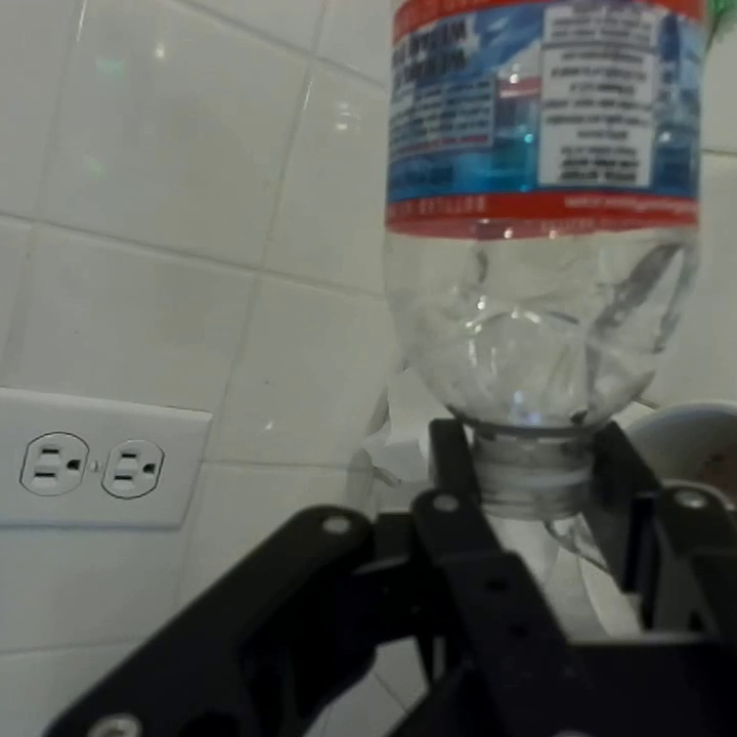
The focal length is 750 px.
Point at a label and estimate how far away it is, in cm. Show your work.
Position in the image: (546, 85)
Edges: (390, 119), (698, 119)
Size in pixels = 698 - 390 = 308 px
Physical size: about 5.8 cm
Depth = focal length * physical size / size in pixels = 750 * 5.8 / 308 = 14.1 cm
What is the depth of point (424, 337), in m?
0.155
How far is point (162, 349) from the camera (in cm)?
37.1
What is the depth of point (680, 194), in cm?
13.9
